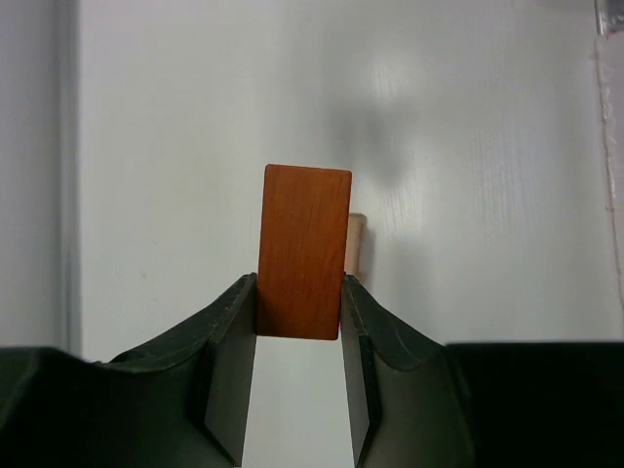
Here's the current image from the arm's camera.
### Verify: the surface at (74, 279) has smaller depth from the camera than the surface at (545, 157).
No.

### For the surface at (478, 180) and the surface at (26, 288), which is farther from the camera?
The surface at (26, 288).

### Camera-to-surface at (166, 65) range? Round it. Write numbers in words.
Fifty-six centimetres.

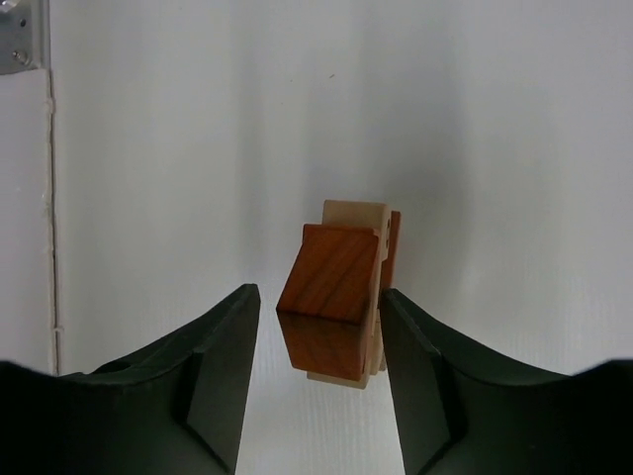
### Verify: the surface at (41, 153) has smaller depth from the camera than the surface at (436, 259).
No.

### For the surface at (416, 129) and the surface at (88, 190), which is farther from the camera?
The surface at (88, 190).

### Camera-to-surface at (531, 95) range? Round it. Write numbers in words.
Twenty-five centimetres.

